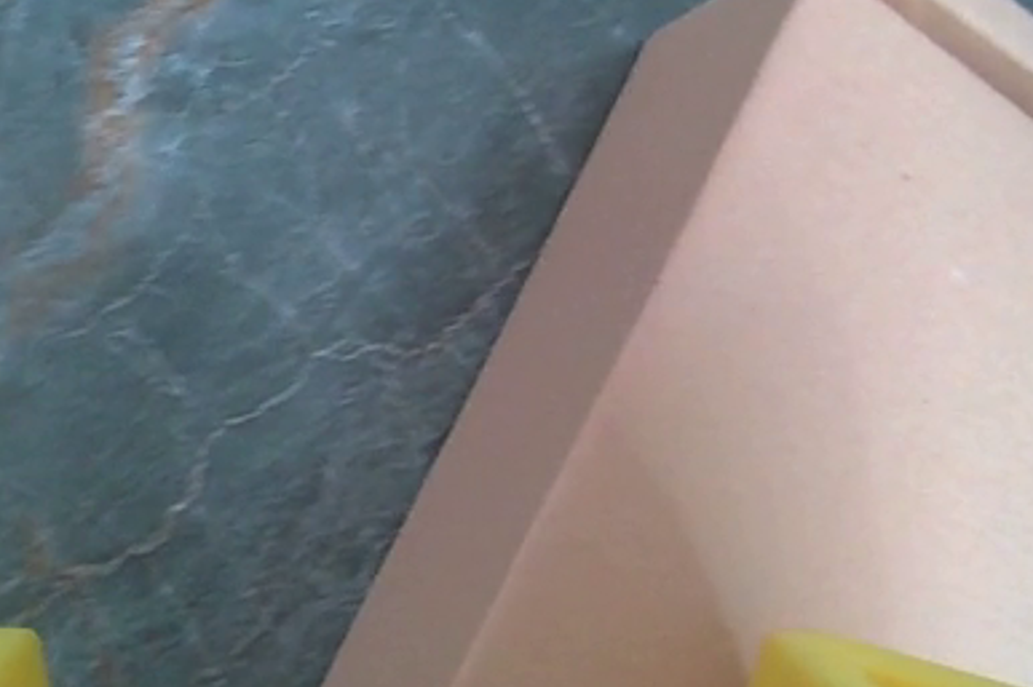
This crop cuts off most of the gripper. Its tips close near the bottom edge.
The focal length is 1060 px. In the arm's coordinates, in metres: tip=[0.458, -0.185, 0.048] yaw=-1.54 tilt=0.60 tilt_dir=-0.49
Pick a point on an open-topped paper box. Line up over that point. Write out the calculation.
Open-topped paper box: at (873, 354)
Spot straight below the gripper: (396, 677)
Error right in the image ~ 0.044 m
Error up in the image ~ 0.028 m
Image right, in the arm's axes = (cos(yaw), sin(yaw)) = (cos(-1.54), sin(-1.54)) = (0.031, -1.000)
Image up, in the arm's axes = (-sin(yaw), cos(yaw)) = (1.000, 0.031)
Move = error right * image right + error up * image up = 0.044 * (0.031, -1.000) + 0.028 * (1.000, 0.031) = (0.029, -0.043) m
Goal = tip + move = (0.458, -0.185) + (0.029, -0.043) = (0.487, -0.228) m
Length of the move = sqrt(0.029**2 + (-0.043)**2) = 0.052 m
Already lined up (within 0.02 m)? 0.052 >= 0.02, so no
